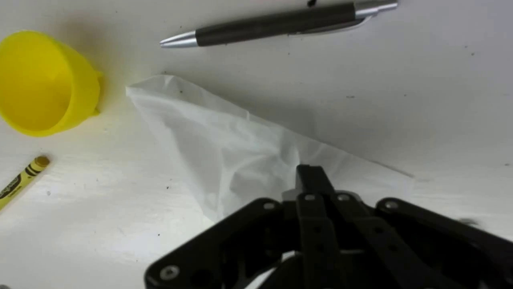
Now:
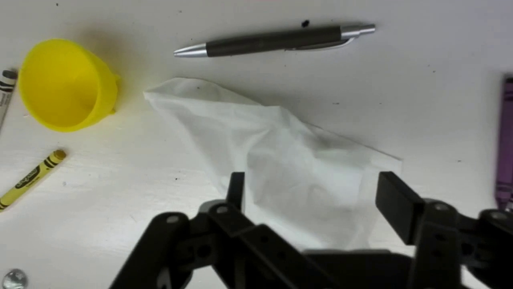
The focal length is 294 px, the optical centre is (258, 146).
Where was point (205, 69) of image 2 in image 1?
[195, 63]
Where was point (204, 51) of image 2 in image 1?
[194, 40]
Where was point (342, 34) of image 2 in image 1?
[356, 13]
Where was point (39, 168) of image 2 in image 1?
[21, 177]
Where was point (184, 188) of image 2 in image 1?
[177, 198]
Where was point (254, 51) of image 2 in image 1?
[251, 37]
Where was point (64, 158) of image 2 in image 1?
[48, 165]
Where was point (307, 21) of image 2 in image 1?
[313, 0]
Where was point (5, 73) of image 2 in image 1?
out of view
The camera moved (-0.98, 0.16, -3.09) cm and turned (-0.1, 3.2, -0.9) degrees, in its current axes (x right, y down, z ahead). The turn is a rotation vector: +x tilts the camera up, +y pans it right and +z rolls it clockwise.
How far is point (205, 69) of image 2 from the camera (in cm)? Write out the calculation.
Match in image 1: (195, 63)
Lens distortion: small
Corrected for the turn = (195, 63) rotated by (0.1, -3.2, 0.9) degrees = (179, 60)
Shift in x = 179 - 205 = -26 px
Pixels from centre = 179 - 258 = -79 px
Depth = (focal length * move right - pixels from centre * move ahead) / shift = (294 * (-0.98) - (-79) * (-3.09)) / (-26) = (-288.12 - 244.11) / (-26) = -532.23 / (-26) = 20.5 cm
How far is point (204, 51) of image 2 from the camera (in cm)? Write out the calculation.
Match in image 1: (194, 40)
Lens distortion: small
Corrected for the turn = (194, 40) rotated by (0.1, -3.2, 0.9) degrees = (178, 37)
Shift in x = 178 - 204 = -26 px
Pixels from centre = 178 - 258 = -80 px
Depth = (focal length * move right - pixels from centre * move ahead) / shift = (294 * (-0.98) - (-80) * (-3.09)) / (-26) = (-288.12 - 247.2) / (-26) = -535.32 / (-26) = 20.6 cm
